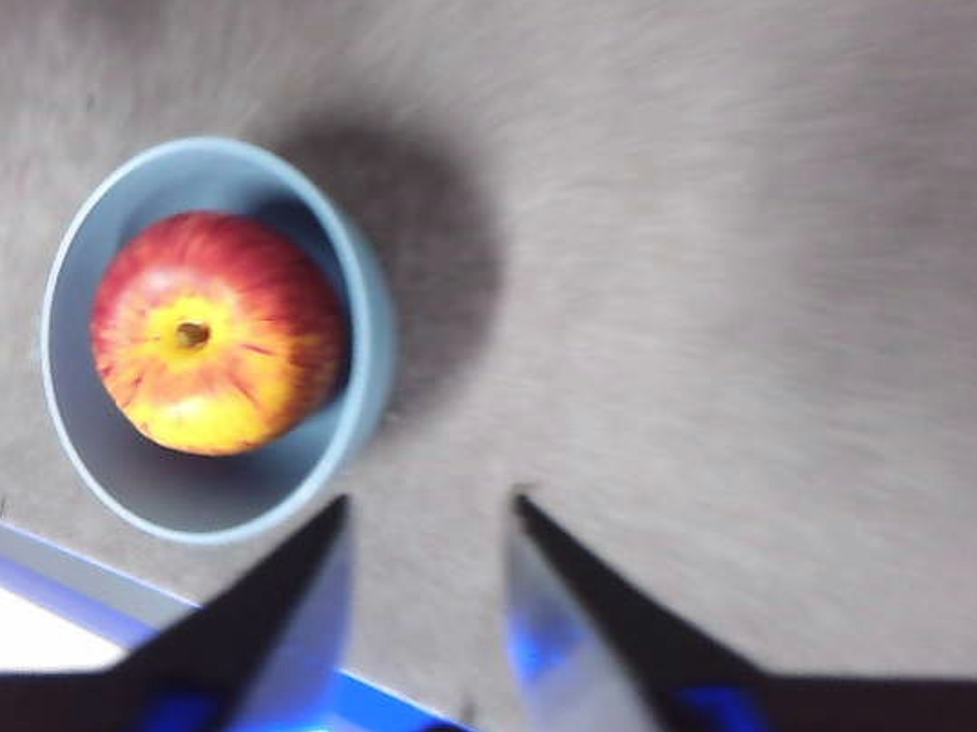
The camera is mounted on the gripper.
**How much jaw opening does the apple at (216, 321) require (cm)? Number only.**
7.3

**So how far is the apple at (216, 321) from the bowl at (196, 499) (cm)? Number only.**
6.5

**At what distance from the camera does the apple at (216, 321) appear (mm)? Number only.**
236

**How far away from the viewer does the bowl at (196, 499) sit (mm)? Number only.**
266

